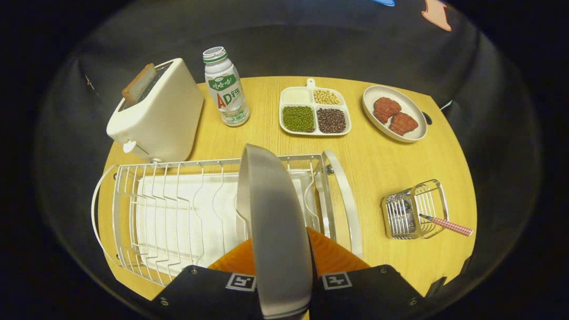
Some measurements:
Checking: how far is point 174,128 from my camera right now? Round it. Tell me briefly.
25 cm, roughly.
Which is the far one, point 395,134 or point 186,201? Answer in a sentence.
That's point 395,134.
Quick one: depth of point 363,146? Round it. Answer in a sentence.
Point 363,146 sits about 34 cm away.
